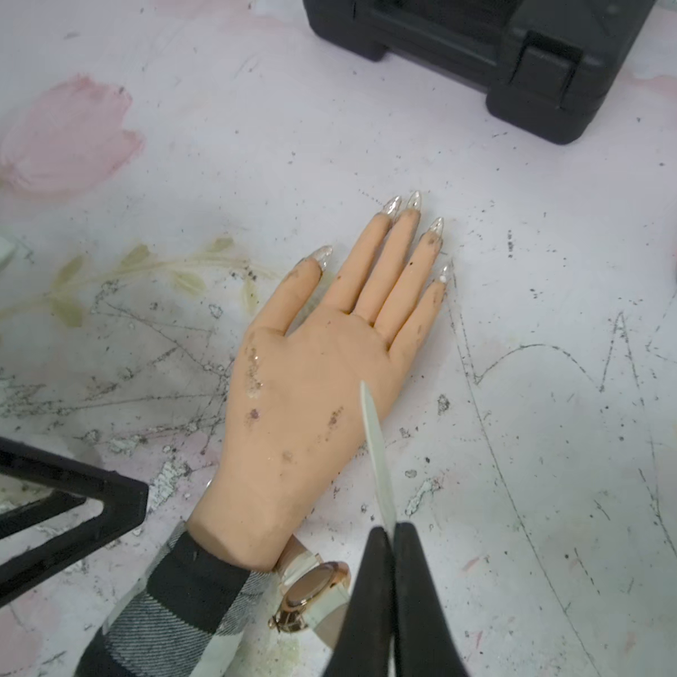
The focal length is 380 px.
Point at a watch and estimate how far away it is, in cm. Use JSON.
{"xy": [315, 581], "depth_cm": 17.3}
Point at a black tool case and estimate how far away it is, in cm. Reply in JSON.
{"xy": [544, 52], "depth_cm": 22.6}
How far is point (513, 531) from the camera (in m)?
0.20
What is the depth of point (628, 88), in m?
0.29
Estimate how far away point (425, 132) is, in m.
0.28
